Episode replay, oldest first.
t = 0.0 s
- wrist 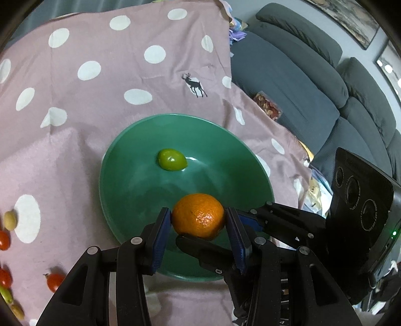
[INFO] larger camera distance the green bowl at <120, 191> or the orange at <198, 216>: the green bowl
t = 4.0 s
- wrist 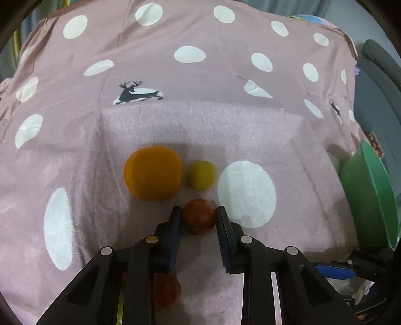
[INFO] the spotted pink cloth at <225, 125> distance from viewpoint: 0.164 m
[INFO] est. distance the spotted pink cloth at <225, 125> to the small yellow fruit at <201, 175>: 0.071 m
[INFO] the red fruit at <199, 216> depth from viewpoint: 0.109 m
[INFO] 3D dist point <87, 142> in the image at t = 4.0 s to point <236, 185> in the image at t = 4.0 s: 0.150 m
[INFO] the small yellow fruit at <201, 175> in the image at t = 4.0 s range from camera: 0.128 m
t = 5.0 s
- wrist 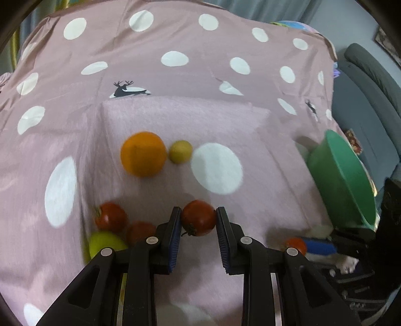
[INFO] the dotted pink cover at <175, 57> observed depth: 0.310 m
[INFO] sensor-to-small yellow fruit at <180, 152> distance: 0.166 m
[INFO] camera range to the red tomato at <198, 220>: 0.107 m
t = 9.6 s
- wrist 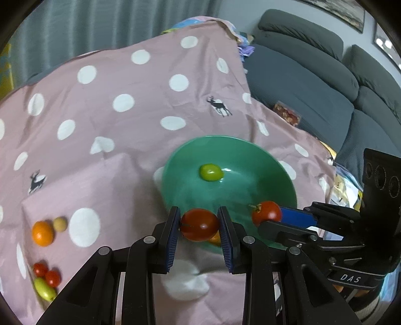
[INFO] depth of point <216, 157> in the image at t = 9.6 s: 0.300 m
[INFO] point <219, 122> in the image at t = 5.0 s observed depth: 0.217 m
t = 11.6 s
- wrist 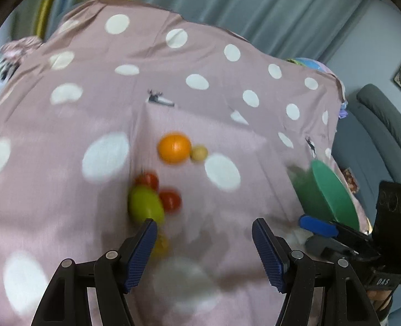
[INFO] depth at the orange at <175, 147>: 0.220 m
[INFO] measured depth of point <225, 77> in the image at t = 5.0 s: 0.333 m
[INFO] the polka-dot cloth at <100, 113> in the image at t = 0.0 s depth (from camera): 0.244 m
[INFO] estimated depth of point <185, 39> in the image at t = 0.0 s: 0.361 m
